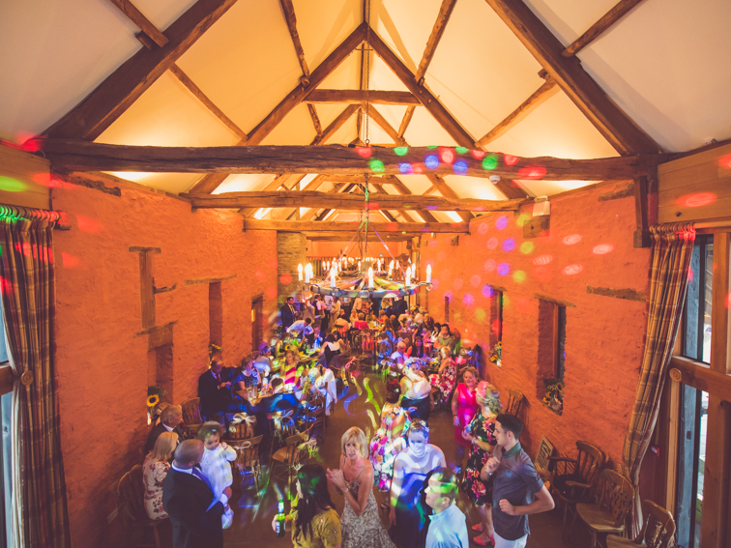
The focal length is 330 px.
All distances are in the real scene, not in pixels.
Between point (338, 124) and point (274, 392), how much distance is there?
549 centimetres

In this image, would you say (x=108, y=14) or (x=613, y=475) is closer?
(x=108, y=14)

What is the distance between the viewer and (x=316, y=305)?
36.3 feet

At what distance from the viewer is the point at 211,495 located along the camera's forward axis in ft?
9.44

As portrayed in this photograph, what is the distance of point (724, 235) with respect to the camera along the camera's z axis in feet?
8.74

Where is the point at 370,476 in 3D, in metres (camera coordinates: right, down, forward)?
(0.05, 1.72, 2.78)

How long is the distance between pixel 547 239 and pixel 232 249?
637 cm

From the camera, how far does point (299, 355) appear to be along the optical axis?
693cm

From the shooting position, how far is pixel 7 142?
2.71 m

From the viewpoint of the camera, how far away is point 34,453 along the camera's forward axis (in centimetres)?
278

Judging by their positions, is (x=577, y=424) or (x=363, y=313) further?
(x=363, y=313)

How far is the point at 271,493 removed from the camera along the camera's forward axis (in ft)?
14.3

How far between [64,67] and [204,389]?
448 centimetres

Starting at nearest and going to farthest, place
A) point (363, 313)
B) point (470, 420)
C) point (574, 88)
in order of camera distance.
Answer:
point (574, 88) < point (470, 420) < point (363, 313)

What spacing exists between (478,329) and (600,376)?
3.99m

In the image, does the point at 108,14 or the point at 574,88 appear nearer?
the point at 108,14

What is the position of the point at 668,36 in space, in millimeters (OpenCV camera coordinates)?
(2259, -1771, 2429)

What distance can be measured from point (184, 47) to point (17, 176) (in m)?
1.80

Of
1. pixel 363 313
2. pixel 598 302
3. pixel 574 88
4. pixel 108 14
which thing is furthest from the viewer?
pixel 363 313

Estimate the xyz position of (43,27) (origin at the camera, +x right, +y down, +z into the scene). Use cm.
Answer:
(-230, -176, 236)

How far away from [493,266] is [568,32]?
461 cm

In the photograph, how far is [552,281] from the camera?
16.2 ft

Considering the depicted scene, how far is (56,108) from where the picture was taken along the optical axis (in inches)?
114
